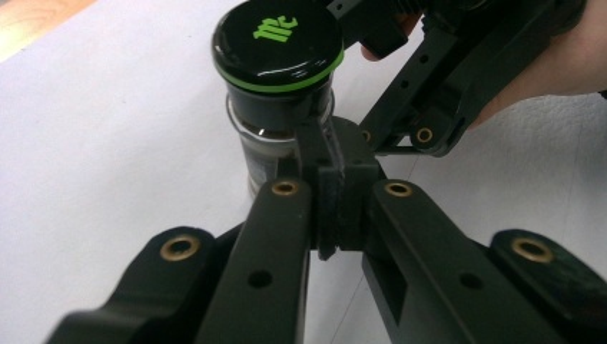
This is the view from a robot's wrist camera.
From the lens, the surface at 507,75 is about 10.2 cm away.
From the lens, the surface at 480,238 is about 17.7 cm away.
From the lens, the surface at 129,63 is about 23.4 cm away.
